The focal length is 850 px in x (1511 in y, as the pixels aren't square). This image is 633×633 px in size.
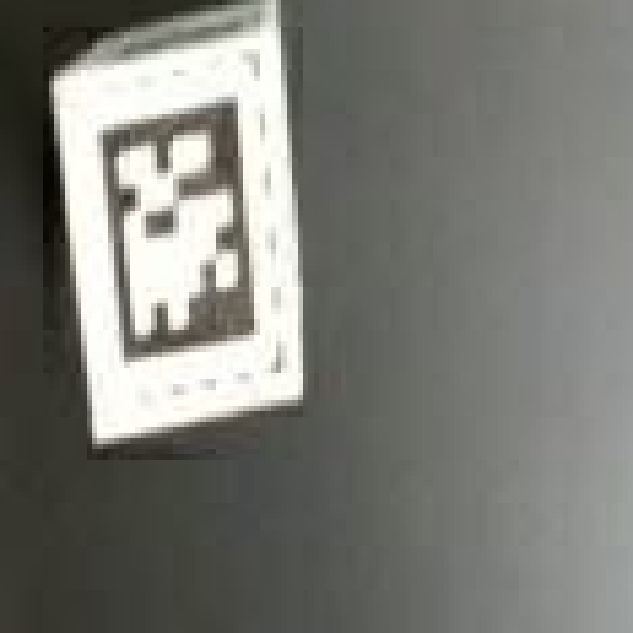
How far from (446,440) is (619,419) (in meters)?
0.031

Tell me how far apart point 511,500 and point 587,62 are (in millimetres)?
46

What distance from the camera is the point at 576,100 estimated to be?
0.485 feet

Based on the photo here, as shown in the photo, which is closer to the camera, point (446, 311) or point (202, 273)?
point (202, 273)

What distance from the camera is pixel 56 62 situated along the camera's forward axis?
0.144 metres

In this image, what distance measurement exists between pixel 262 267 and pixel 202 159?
0.012 m

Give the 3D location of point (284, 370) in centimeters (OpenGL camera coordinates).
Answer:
(-0.5, -0.4, -12.2)

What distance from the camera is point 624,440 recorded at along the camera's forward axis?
0.158m

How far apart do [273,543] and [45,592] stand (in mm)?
43

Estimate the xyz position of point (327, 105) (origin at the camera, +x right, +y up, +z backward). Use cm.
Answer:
(0.2, 2.0, -14.7)

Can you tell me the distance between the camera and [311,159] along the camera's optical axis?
0.148 m

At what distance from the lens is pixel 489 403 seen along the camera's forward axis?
0.511 ft

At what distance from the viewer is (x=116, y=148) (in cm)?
11.7

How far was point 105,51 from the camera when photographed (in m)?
0.134

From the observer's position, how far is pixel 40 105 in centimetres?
14.5

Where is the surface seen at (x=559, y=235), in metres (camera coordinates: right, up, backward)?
(0.042, 0.008, -0.151)

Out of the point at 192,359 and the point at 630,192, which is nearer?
the point at 192,359

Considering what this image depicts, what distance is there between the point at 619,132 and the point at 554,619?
5.2 cm

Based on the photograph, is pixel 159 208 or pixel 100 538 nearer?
pixel 159 208

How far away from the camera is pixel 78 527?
157mm

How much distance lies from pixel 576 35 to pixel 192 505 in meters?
0.082
